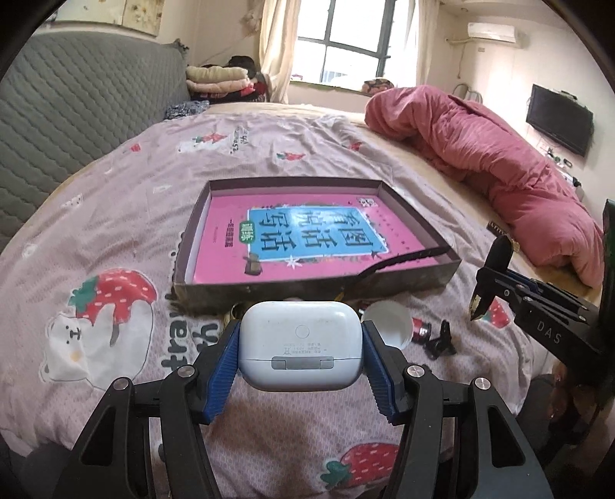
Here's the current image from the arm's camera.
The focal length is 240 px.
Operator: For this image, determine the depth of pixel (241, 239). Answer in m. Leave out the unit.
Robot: 0.275
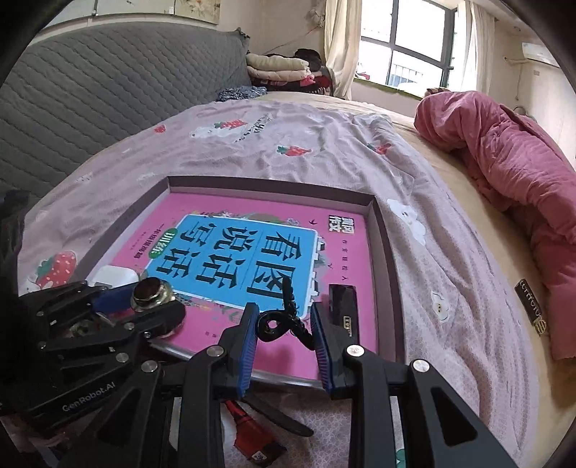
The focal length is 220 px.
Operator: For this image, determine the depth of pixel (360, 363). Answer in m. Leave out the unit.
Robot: 0.071
